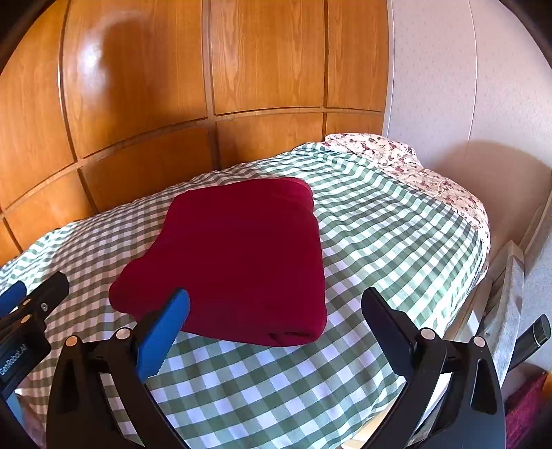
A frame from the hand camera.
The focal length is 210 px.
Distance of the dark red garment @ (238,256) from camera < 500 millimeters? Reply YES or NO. YES
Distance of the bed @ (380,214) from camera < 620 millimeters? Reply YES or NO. YES
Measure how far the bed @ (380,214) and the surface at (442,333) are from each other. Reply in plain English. Around 238 millimeters, point to point.
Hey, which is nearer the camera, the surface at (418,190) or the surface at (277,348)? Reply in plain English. The surface at (277,348), it seems.
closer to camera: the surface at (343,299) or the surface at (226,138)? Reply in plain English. Pretty sure it's the surface at (343,299).
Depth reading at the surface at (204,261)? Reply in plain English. 193 millimeters from the camera.
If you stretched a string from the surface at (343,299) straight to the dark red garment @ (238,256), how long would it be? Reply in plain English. I'd say 126 millimeters.
